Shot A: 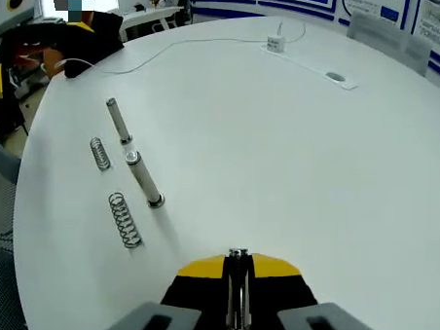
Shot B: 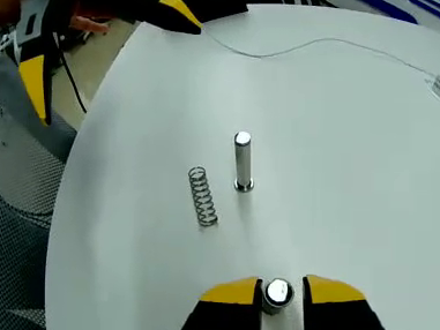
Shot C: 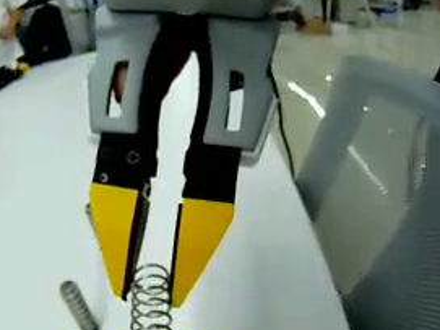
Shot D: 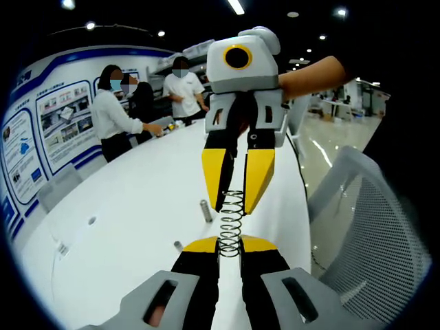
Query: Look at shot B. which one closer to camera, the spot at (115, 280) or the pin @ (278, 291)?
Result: The pin @ (278, 291) is the nearer one.
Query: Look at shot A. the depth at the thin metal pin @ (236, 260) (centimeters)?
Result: Looks like 11.4 cm.
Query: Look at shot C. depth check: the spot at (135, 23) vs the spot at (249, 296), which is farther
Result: That would be the spot at (249, 296).
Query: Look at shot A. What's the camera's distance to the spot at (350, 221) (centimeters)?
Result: I'd say 14.9 cm.
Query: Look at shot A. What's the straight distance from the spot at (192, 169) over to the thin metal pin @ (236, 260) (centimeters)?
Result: About 10.8 cm apart.
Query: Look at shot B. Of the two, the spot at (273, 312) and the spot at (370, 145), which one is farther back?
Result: The spot at (370, 145) lies farther out.
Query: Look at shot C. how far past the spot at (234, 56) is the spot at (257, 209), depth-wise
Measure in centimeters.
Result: Just about 23.5 cm.
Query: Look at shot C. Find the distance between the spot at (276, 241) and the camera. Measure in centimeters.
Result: 33.0 cm, roughly.
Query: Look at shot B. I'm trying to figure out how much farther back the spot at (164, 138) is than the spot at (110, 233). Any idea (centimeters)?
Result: Estimated 6.7 cm.
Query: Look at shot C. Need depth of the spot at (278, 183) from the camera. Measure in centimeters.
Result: Roughly 41.7 cm from the viewpoint.
